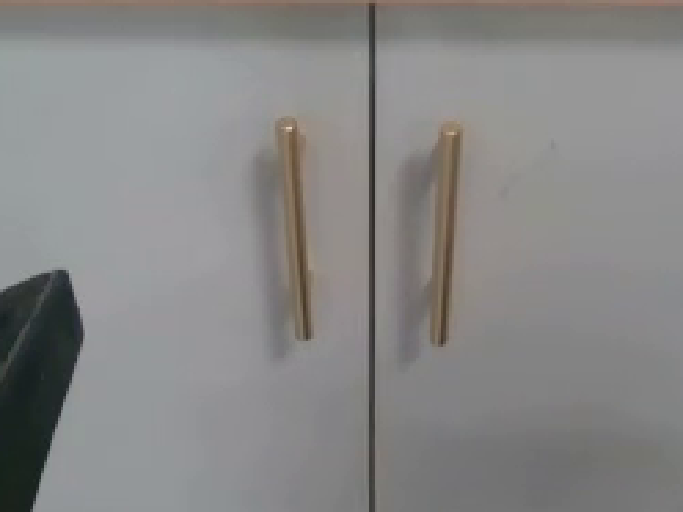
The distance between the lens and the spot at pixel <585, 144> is 0.44 meters.
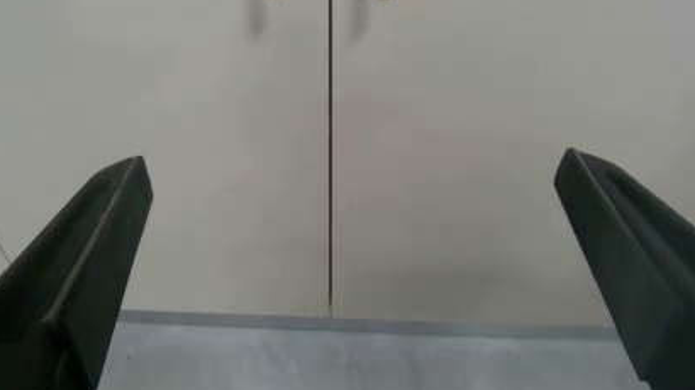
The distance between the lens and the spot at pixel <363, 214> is 0.55 meters.
